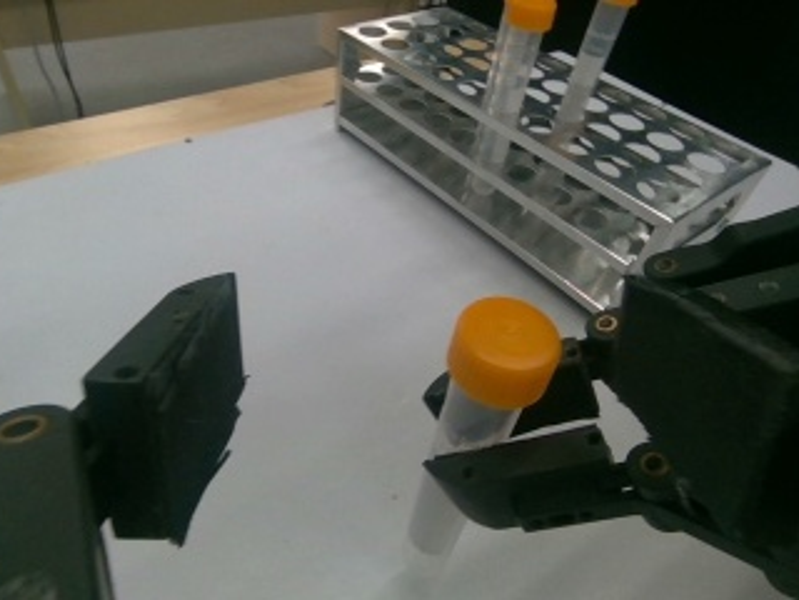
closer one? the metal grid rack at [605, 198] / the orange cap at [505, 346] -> The orange cap
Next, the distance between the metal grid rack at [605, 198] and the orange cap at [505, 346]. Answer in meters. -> Around 0.195 m
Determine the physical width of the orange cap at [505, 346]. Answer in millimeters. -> Around 20 mm
